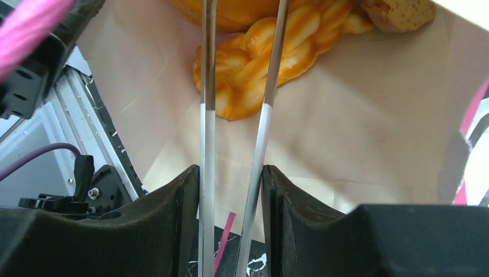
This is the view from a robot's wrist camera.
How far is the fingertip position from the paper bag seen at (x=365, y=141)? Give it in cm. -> 15.7
